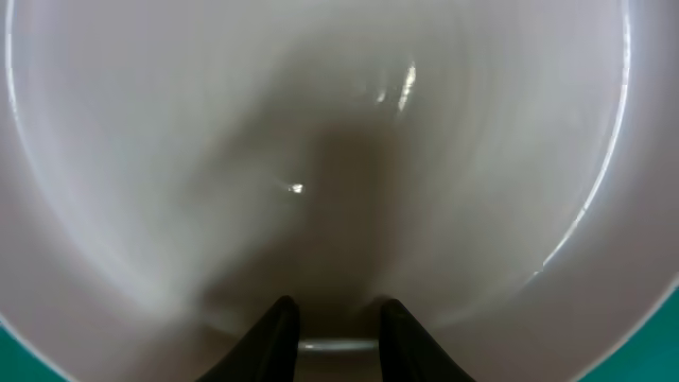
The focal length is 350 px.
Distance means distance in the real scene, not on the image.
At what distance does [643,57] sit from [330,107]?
0.089 m

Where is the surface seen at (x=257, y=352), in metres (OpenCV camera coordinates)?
(-0.015, 0.030, 0.064)

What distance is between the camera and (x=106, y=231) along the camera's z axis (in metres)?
0.100

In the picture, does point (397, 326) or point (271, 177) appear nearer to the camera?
point (397, 326)

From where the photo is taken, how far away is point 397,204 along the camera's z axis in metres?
0.101

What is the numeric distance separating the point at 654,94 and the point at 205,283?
0.141 metres

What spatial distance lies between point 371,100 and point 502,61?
1.50 inches

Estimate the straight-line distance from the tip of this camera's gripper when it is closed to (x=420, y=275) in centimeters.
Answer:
2.8

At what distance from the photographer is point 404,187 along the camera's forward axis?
0.331ft

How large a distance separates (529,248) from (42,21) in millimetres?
149

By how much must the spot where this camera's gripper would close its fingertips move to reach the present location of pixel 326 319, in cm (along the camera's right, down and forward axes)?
(-0.3, 0.4, 0.6)

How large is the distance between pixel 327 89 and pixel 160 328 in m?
0.085

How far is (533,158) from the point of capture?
10.2cm

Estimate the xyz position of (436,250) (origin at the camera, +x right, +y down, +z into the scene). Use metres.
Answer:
(0.029, 0.017, 0.103)

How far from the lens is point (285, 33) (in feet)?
0.304

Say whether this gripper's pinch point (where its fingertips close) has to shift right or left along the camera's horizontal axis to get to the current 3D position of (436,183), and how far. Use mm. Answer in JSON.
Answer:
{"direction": "right", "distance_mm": 29}

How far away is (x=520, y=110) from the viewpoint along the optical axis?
0.326 feet

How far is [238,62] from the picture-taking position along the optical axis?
0.095 m

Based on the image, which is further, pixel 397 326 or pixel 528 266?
pixel 528 266

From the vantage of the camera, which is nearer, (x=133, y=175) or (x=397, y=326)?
(x=397, y=326)

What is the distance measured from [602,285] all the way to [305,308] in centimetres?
8.8

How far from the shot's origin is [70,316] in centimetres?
9.6

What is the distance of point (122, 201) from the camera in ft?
0.329

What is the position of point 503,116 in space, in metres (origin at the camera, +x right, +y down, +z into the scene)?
(0.047, -0.022, 0.099)
